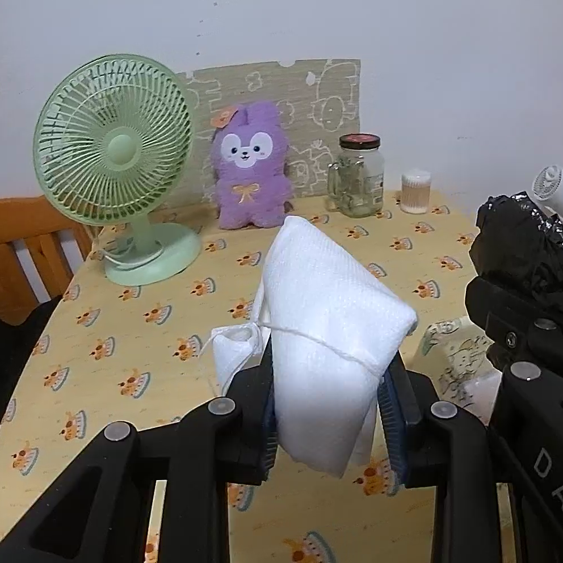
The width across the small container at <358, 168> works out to 10.3 cm.
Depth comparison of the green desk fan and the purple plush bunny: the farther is the purple plush bunny.
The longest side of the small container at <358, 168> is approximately 15.1 cm.
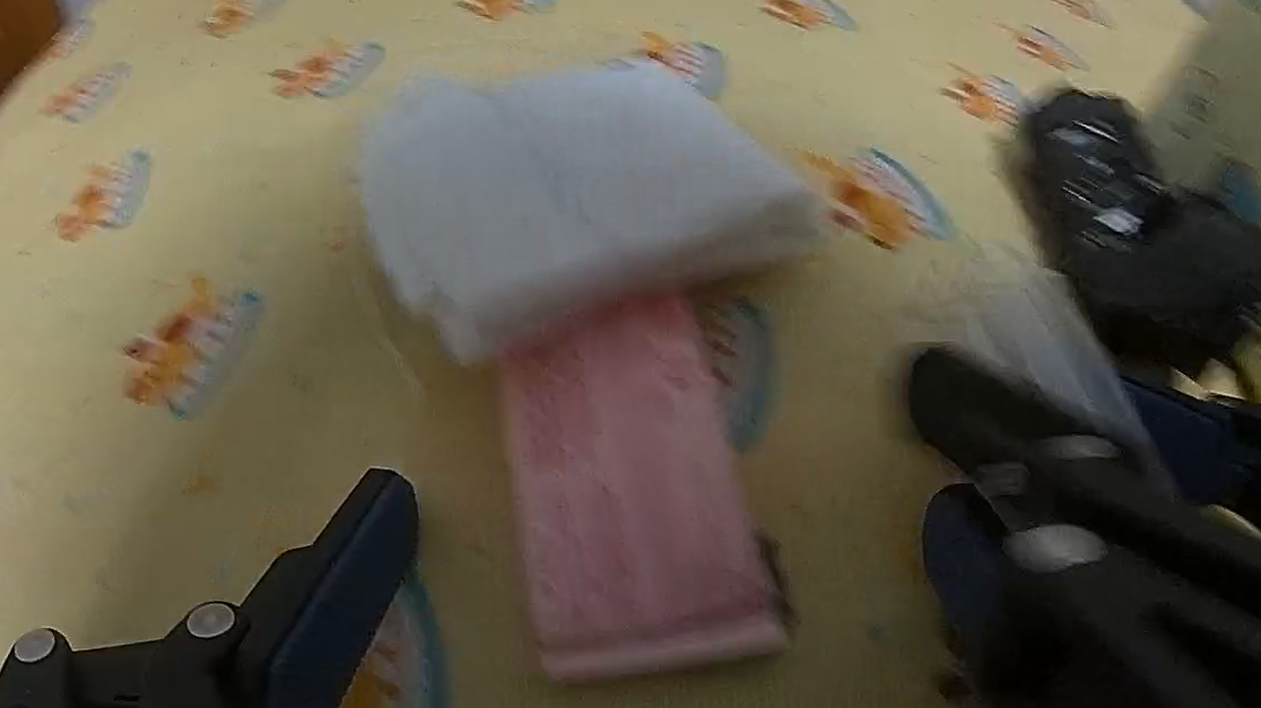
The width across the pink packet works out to 3.8 cm.
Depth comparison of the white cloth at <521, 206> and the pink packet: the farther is the white cloth.
